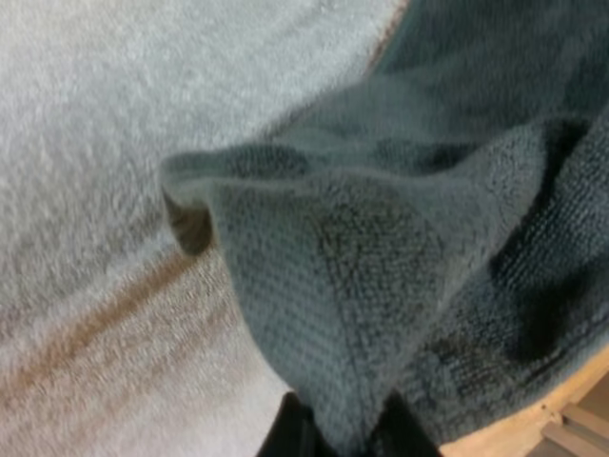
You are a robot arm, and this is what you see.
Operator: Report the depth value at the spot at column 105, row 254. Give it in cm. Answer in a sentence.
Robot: The depth of the spot at column 105, row 254 is 33.8 centimetres.
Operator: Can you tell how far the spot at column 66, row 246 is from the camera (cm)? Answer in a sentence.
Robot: Seen from the camera, the spot at column 66, row 246 lies at a depth of 33.4 centimetres.
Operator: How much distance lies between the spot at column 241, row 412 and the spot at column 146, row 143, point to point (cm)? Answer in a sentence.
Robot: The distance from the spot at column 241, row 412 to the spot at column 146, row 143 is 17.3 centimetres.
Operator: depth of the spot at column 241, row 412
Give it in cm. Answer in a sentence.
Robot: The distance from the camera to the spot at column 241, row 412 comes out to 36.1 centimetres.
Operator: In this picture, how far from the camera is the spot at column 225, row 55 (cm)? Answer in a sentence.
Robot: In camera coordinates, the spot at column 225, row 55 has a depth of 34.0 centimetres.
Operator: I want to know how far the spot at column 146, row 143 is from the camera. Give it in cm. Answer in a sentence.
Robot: The camera is separated from the spot at column 146, row 143 by 33.7 centimetres.
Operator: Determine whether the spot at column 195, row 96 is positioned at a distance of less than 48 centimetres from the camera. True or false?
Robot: True
